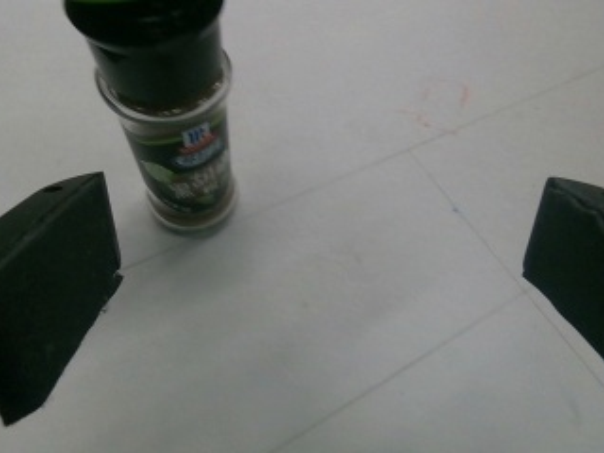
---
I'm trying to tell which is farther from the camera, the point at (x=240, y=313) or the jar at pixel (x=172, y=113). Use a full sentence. From the camera's viewpoint, the farther of the point at (x=240, y=313) and the jar at pixel (x=172, y=113) is the point at (x=240, y=313).
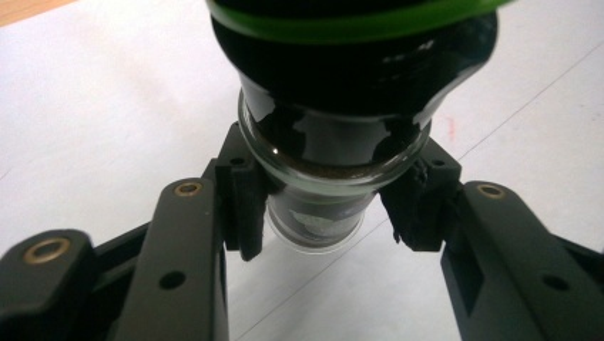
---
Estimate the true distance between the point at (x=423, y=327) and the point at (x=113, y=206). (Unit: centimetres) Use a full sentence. The distance of the point at (x=423, y=327) from the point at (x=113, y=206) is about 18.0 centimetres.
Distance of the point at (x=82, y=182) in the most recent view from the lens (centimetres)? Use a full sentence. Looking through the camera, the point at (x=82, y=182) in the most recent view is about 18.3 centimetres away.
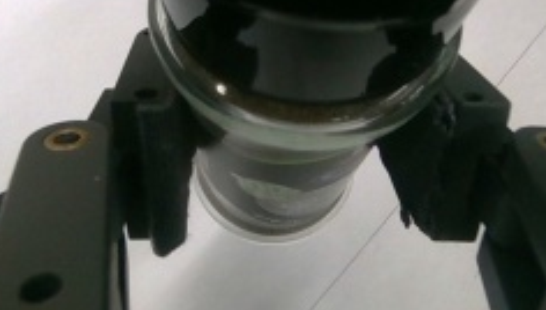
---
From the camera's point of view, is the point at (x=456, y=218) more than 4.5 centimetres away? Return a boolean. True
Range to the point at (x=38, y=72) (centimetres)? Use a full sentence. The point at (x=38, y=72) has a depth from the camera of 20.2 centimetres.
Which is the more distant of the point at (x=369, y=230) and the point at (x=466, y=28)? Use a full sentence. Of the point at (x=369, y=230) and the point at (x=466, y=28), the one with the larger depth is the point at (x=466, y=28).
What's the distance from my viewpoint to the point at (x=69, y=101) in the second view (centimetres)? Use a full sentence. The z-distance from the camera to the point at (x=69, y=101) in the second view is 21.0 centimetres.
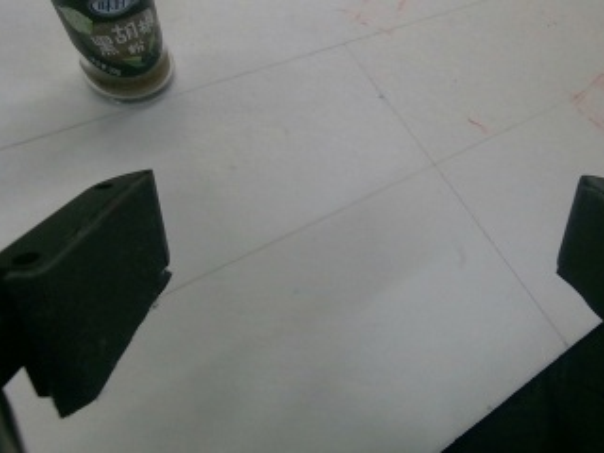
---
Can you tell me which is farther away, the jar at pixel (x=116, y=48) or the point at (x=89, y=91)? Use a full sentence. Between the jar at pixel (x=116, y=48) and the point at (x=89, y=91), the more distant from the lens is the point at (x=89, y=91).
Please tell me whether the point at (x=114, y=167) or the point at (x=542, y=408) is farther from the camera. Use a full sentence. Checking the point at (x=114, y=167) against the point at (x=542, y=408), the farther from the camera turns out to be the point at (x=114, y=167).
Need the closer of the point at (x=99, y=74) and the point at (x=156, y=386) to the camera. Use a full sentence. When the point at (x=99, y=74) and the point at (x=156, y=386) are compared by distance to the camera, the closer is the point at (x=156, y=386).
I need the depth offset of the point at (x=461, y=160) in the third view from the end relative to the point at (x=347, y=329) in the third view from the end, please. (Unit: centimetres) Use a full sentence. The difference in camera distance, the point at (x=461, y=160) in the third view from the end minus the point at (x=347, y=329) in the third view from the end, is 4.7 centimetres.
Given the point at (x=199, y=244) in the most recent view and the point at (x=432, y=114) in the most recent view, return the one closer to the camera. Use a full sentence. Between the point at (x=199, y=244) in the most recent view and the point at (x=432, y=114) in the most recent view, the one closer to the camera is the point at (x=199, y=244) in the most recent view.
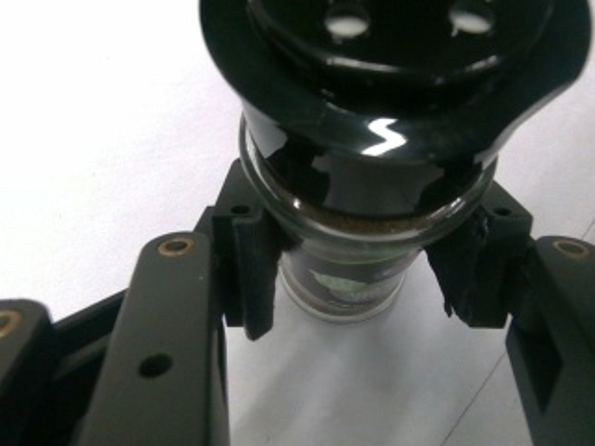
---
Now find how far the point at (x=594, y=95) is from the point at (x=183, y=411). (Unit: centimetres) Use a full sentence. In the real scene, the point at (x=183, y=411) and the point at (x=594, y=95) are separated by 19.5 centimetres, point to point.
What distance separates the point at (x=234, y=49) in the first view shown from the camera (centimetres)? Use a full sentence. The z-distance from the camera to the point at (x=234, y=49) in the first view shown is 25.2 centimetres.
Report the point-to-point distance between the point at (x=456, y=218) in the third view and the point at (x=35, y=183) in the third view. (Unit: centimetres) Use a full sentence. The vector from the point at (x=456, y=218) in the third view to the point at (x=35, y=183) in the third view has a length of 7.0 centimetres.
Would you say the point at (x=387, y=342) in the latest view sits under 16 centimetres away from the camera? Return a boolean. True
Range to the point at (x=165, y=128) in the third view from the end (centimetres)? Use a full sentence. The z-distance from the camera to the point at (x=165, y=128) in the third view from the end is 8.2 centimetres.
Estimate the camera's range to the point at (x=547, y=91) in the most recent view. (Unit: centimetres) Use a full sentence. The point at (x=547, y=91) in the most recent view is at a depth of 3.4 centimetres.
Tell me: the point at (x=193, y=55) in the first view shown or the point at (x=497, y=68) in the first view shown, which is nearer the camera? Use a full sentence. Weighing the point at (x=193, y=55) in the first view shown against the point at (x=497, y=68) in the first view shown for camera distance, the nearer is the point at (x=193, y=55) in the first view shown.
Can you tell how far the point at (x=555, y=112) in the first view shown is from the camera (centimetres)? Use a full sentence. The range from the camera to the point at (x=555, y=112) in the first view shown is 25.0 centimetres.
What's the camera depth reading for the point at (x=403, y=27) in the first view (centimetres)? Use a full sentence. The point at (x=403, y=27) in the first view appears at a camera distance of 27.8 centimetres.
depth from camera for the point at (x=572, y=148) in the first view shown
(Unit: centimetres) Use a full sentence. The point at (x=572, y=148) in the first view shown has a depth from the camera of 23.7 centimetres.
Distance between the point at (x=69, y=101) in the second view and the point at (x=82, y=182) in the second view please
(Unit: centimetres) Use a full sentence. Going straight from the point at (x=69, y=101) in the second view to the point at (x=82, y=182) in the second view covers 6.7 centimetres.
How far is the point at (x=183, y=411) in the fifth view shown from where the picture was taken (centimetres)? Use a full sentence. The point at (x=183, y=411) in the fifth view shown is at a depth of 3.2 centimetres.
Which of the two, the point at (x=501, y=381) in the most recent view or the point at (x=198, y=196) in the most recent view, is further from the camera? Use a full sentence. Of the point at (x=501, y=381) in the most recent view and the point at (x=198, y=196) in the most recent view, the more remote from the camera is the point at (x=198, y=196) in the most recent view.
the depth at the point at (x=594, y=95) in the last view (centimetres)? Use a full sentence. The point at (x=594, y=95) in the last view appears at a camera distance of 15.9 centimetres.
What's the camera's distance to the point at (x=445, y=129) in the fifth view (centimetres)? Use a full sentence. By my estimate, the point at (x=445, y=129) in the fifth view is 3.4 centimetres from the camera.
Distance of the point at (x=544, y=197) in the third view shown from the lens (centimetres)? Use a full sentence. The range from the camera to the point at (x=544, y=197) in the third view shown is 6.7 centimetres.
